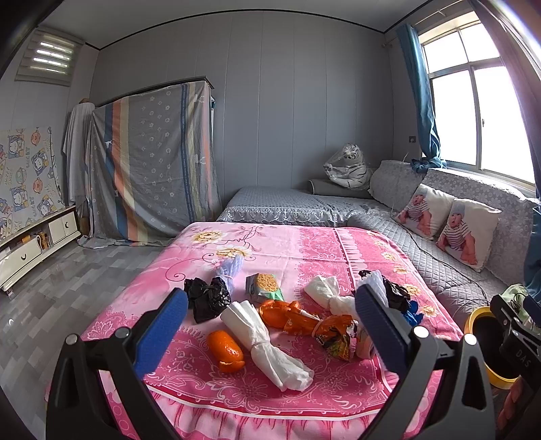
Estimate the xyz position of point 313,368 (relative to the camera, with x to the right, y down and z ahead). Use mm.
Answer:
(58, 188, 234)

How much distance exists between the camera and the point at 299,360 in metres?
0.219

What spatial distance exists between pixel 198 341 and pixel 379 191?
2229 mm

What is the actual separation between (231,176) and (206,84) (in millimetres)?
1112

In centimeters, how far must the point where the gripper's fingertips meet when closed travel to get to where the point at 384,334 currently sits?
7.7

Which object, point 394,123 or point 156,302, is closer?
point 156,302

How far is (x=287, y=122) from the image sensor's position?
2.175 metres

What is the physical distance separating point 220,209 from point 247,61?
183.9cm

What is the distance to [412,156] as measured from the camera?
1863 mm

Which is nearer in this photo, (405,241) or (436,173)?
(405,241)

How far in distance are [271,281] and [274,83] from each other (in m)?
2.427

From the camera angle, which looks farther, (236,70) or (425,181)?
(236,70)

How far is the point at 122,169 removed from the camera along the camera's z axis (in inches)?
68.31

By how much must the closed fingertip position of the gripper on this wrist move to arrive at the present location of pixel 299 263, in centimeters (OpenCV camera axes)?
(7.3, 4.9, 38.4)

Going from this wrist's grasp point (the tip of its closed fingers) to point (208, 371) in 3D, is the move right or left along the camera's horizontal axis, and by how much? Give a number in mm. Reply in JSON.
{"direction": "left", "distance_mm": 85}

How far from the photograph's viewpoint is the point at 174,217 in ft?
6.336

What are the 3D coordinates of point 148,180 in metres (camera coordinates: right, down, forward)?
(-1.228, -0.502, 1.799)

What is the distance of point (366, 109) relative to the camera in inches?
82.95

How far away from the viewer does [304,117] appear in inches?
85.02

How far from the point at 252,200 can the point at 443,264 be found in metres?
1.460

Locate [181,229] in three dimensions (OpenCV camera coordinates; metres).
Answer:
(-0.903, -0.004, 1.981)

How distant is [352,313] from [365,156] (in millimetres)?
2541

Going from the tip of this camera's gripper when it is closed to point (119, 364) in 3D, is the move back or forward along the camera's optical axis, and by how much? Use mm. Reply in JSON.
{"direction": "back", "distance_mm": 85}

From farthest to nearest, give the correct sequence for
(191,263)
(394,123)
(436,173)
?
(394,123), (436,173), (191,263)

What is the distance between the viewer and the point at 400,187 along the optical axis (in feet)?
5.430

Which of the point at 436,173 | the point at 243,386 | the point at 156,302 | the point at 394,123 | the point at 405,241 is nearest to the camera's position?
the point at 243,386

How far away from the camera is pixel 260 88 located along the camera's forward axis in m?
2.014
